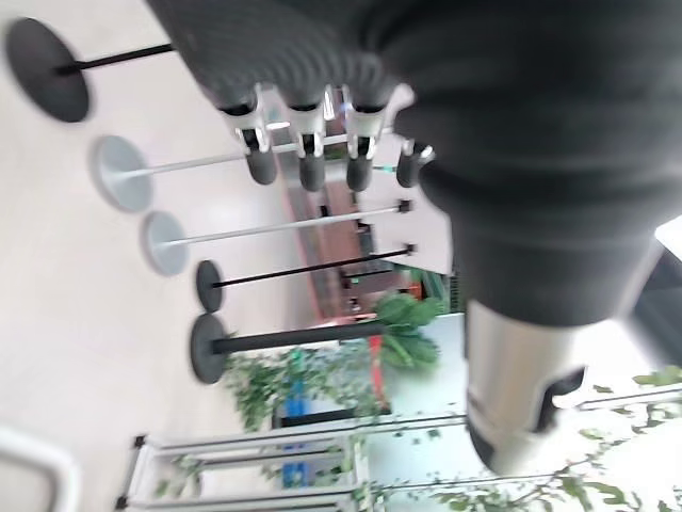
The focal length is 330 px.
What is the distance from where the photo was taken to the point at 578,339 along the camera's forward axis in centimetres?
7.3

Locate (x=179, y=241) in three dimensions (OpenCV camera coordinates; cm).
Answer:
(-64.6, -12.6, 127.9)

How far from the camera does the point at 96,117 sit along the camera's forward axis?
3.286 ft

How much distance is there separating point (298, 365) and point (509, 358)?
151.1 centimetres

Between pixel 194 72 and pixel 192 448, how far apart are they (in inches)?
44.13

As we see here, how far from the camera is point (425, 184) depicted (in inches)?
3.07

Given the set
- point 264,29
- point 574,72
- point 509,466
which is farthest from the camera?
point 509,466

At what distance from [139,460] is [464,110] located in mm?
1117

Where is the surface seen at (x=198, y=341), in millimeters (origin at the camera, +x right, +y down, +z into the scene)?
(-568, 255, 1267)

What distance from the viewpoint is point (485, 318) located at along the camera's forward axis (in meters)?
0.08

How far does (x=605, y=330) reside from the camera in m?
0.07

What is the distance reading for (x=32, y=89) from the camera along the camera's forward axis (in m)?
0.81

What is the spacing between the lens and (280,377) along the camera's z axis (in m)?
1.53

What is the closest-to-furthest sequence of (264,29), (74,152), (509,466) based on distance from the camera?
(264,29) < (509,466) < (74,152)

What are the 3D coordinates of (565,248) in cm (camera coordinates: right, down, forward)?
(4.0, -0.5, 6.3)

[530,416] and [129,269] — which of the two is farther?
[129,269]

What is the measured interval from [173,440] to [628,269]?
1.21 m

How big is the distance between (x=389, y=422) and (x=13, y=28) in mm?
1405

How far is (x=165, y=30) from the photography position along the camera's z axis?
0.253 ft

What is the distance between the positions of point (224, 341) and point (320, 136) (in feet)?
4.44

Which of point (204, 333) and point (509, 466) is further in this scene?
point (204, 333)

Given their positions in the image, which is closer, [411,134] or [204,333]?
[411,134]

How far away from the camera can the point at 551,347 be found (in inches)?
2.96
